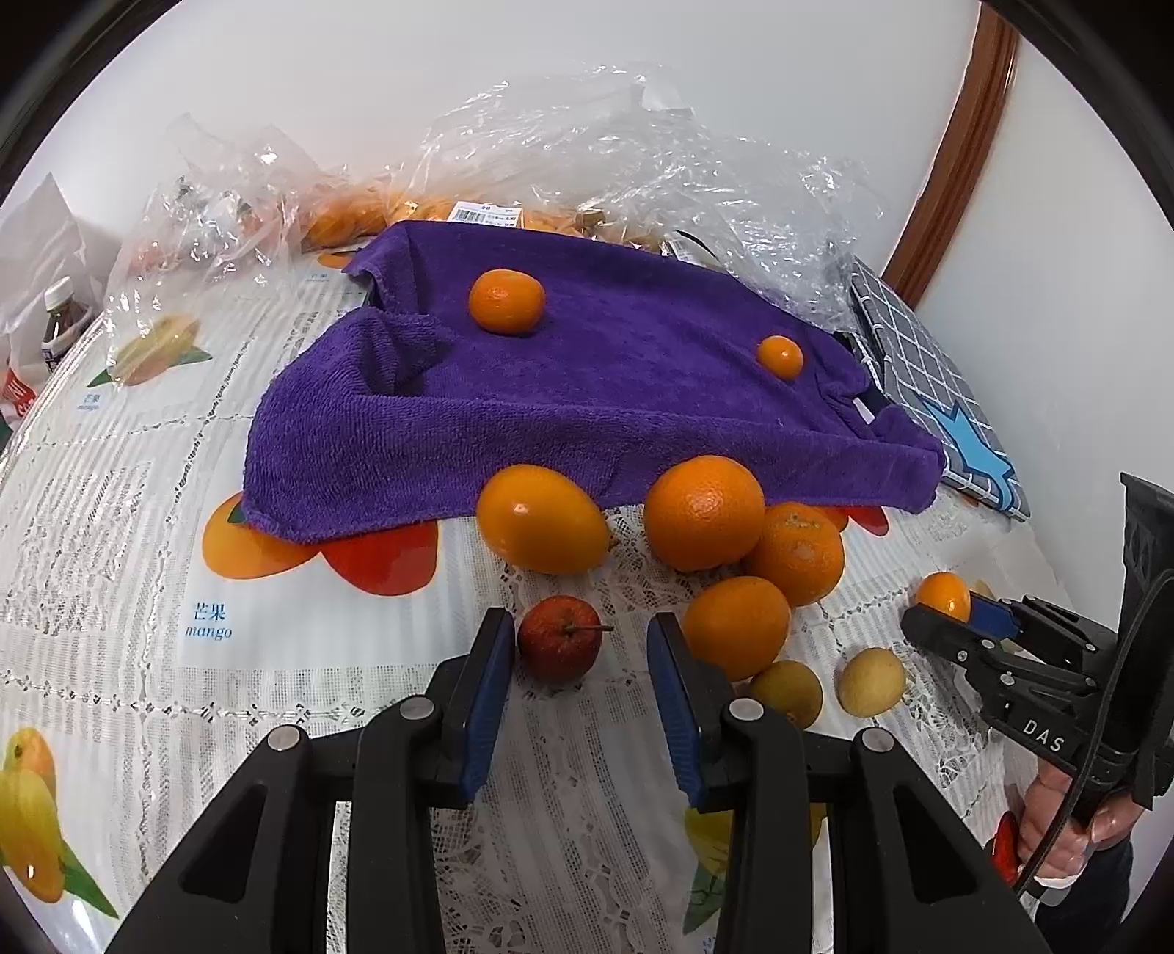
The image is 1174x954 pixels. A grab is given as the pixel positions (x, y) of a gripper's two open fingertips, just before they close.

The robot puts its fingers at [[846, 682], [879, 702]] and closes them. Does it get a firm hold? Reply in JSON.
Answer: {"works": false, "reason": "too_narrow"}

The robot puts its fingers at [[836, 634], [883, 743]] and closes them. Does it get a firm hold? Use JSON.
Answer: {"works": true}

